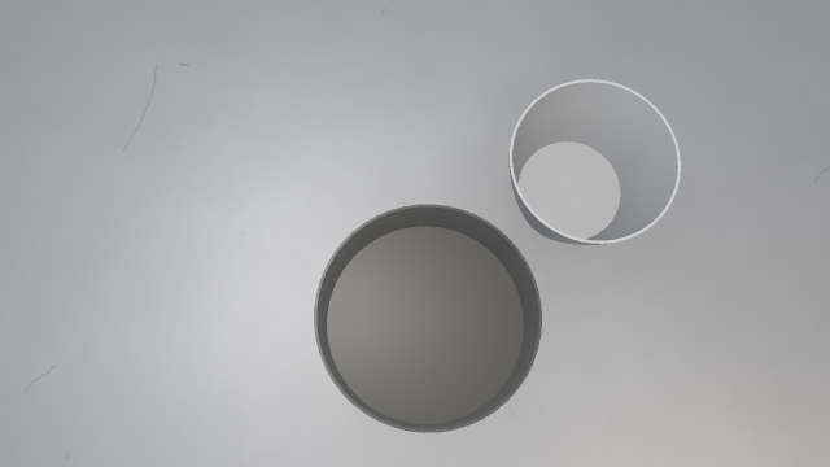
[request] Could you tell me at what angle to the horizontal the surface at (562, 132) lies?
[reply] 76 deg
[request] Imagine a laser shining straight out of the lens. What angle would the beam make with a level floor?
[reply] 78 deg
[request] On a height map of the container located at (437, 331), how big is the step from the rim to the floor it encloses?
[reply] 1.2 inches
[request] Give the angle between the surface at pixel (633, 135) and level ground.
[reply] 78 deg
